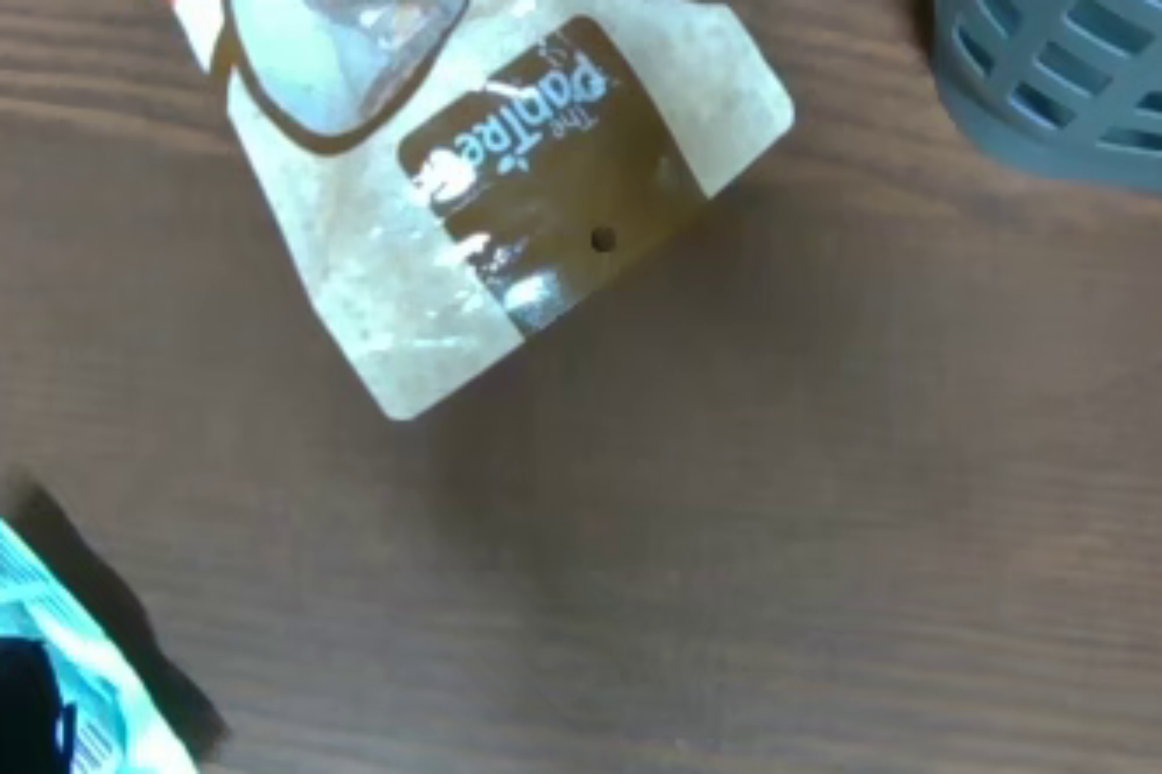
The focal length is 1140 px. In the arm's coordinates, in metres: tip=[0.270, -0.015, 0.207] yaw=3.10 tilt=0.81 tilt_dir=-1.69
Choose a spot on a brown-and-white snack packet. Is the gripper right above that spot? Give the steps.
Brown-and-white snack packet: at (498, 110)
Where the gripper would land: (554, 719)
Gap right in the picture ≈ -0.022 m
Gap up in the picture ≈ 0.158 m
Picture right, in the arm's axes = (cos(yaw), sin(yaw)) = (cos(3.10), sin(3.10)) = (-0.999, 0.042)
Picture up, in the arm's axes = (-sin(yaw), cos(yaw)) = (-0.042, -0.999)
Move = gap right × picture right + gap up × picture up = -0.022 × (-0.999, 0.042) + 0.158 × (-0.042, -0.999) = (0.015, -0.159) m
Goal = tip + move = (0.270, -0.015) + (0.015, -0.159) = (0.285, -0.174) m
Distance to move = √(0.015² + (-0.159)²) = 0.160 m
Lined up (within 0.02 m)? 0.160 ≥ 0.02, so no
